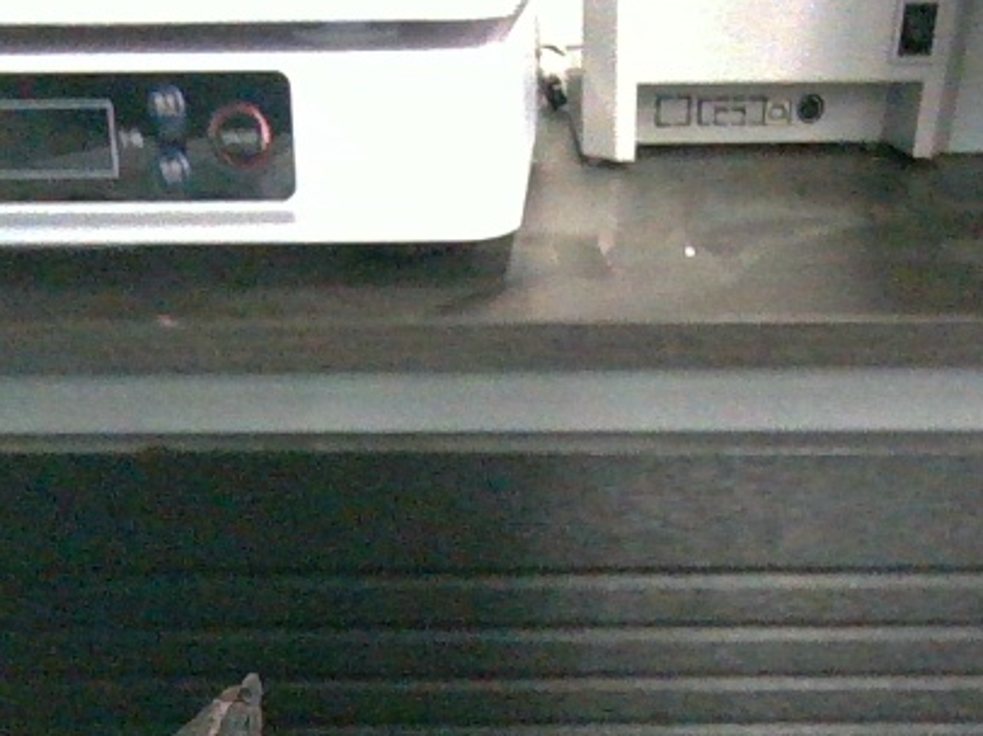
How much should the end effector move right or left, up or down, and forward or back to get to the printer near (x=262, y=66)? [inches] Number only. Positive means right and down and forward.
Answer: (-3.8, -1.4, 8.7)
